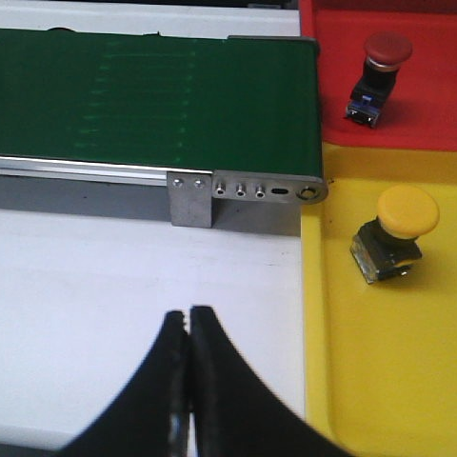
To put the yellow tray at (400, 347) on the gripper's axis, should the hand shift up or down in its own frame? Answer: down
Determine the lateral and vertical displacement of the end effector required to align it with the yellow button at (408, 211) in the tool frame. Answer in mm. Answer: 136 mm to the right; 30 mm down
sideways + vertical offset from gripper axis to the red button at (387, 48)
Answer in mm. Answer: 160 mm to the right; 65 mm up
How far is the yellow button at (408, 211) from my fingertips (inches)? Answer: 9.0 in
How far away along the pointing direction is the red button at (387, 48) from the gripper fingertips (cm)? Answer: 31.1 cm
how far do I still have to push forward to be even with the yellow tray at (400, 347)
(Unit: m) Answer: 0.175 m
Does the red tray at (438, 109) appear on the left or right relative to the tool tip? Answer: right
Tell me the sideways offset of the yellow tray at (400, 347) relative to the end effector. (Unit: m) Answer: 0.144 m to the right
